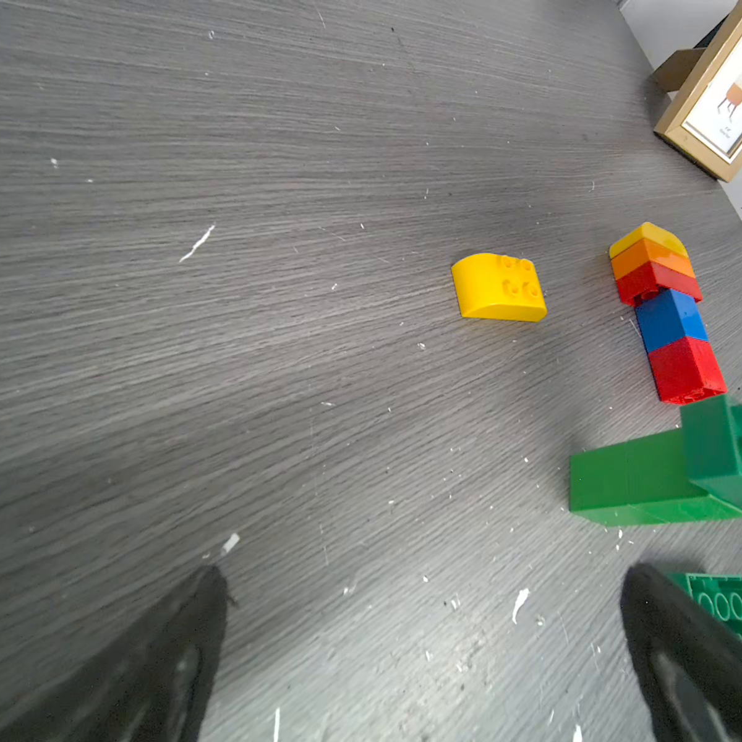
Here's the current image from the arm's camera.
Q1. Looking at the gripper, is the paler green block @ (629,481) off to its left or its right?
A1. right

Q2. Distance from the jaw tips to the paler green block @ (629,481) along the approach axis in centimetres? Roughly is fine. Digits only.
A2. 9

